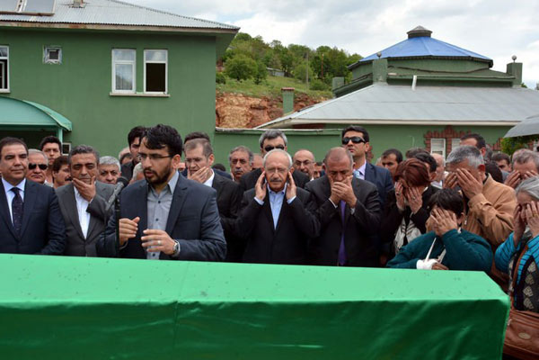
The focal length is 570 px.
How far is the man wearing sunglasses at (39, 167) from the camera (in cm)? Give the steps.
Edges: (34, 148), (40, 183)
Real span ≈ 35.3 cm
Apparent span = √((40 − 34)² + (183 − 148)²) = 36 px
Depth = focal length × real span / apparent span = 570 × 35.3 / 36 = 558.9 cm
